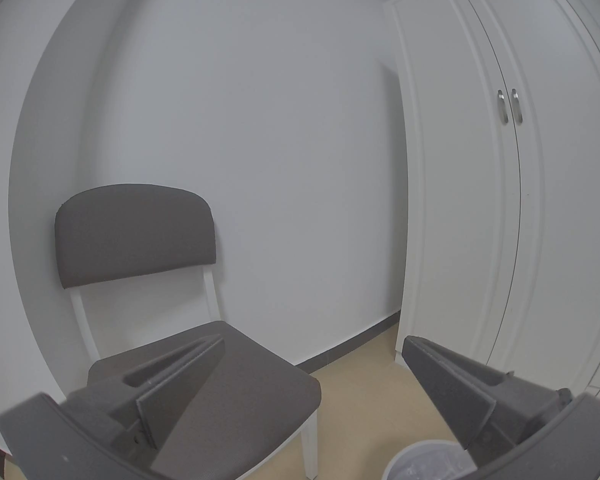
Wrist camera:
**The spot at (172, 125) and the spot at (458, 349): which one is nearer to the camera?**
the spot at (172, 125)

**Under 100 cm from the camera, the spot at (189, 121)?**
yep

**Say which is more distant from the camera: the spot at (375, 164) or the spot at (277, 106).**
the spot at (375, 164)

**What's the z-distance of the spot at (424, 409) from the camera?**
around 51.0 cm

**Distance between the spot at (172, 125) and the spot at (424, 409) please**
around 126.5 cm

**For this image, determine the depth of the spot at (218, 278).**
around 56.9 cm

